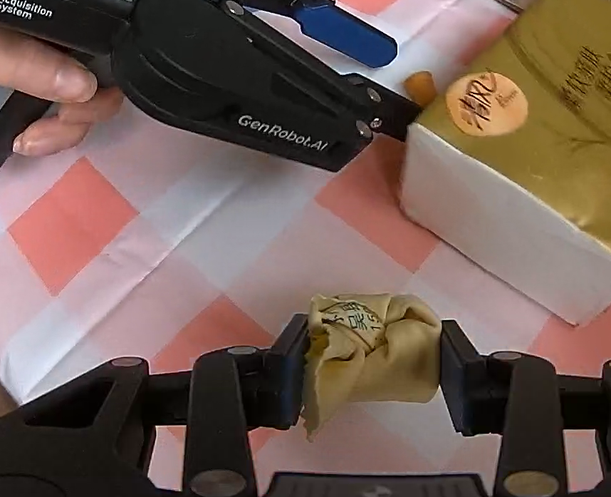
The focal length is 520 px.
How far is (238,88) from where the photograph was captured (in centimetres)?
14.1

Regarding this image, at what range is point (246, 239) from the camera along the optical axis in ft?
0.751

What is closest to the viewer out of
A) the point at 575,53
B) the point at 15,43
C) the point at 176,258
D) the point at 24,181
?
the point at 15,43

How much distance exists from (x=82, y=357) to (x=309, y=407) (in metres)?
0.128

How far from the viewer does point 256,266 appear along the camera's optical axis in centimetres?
22.3

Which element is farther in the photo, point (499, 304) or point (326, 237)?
point (326, 237)

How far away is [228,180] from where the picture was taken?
0.798 ft

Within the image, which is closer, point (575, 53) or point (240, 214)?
point (575, 53)

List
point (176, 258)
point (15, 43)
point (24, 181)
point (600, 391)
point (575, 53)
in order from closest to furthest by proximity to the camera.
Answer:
1. point (600, 391)
2. point (15, 43)
3. point (575, 53)
4. point (176, 258)
5. point (24, 181)

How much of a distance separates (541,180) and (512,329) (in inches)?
2.68

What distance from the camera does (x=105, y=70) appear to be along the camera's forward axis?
0.170 metres

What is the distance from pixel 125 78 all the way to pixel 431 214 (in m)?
0.130

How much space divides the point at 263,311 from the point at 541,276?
0.110m

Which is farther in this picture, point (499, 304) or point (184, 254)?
point (184, 254)

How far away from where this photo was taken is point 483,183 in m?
0.172

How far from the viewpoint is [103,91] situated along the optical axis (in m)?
0.181

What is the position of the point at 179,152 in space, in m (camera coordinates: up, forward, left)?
(0.046, 0.253, 0.062)

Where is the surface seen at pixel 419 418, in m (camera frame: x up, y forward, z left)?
(-0.064, 0.189, -0.041)

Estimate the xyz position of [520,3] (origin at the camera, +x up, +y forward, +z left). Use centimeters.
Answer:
(14.4, 27.1, -12.5)

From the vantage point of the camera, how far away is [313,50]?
274mm

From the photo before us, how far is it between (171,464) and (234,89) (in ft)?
0.460

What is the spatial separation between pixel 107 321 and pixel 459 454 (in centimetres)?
15.1

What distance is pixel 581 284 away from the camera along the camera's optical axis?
0.560 feet
